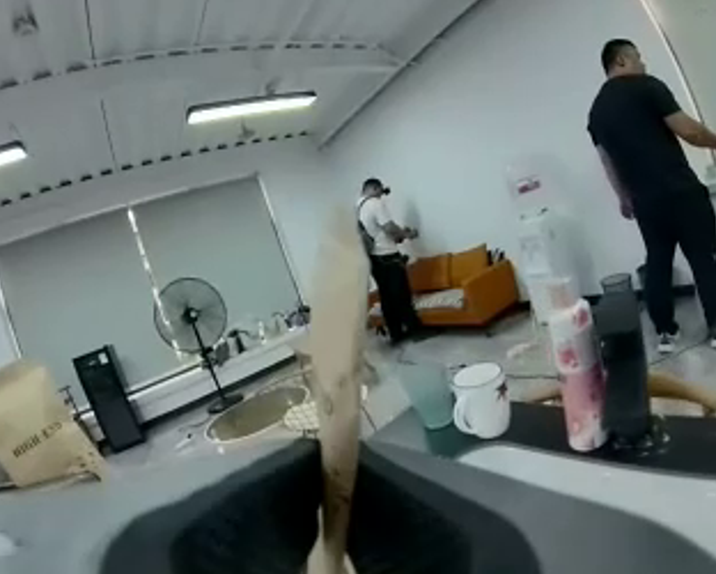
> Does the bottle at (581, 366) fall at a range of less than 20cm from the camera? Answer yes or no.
no
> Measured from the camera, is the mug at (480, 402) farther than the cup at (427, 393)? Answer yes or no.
no
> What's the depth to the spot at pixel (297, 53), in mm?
2627mm
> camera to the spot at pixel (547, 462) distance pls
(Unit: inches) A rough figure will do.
16in
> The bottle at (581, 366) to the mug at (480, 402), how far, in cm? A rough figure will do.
16cm
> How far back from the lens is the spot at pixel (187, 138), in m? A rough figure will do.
3.49m
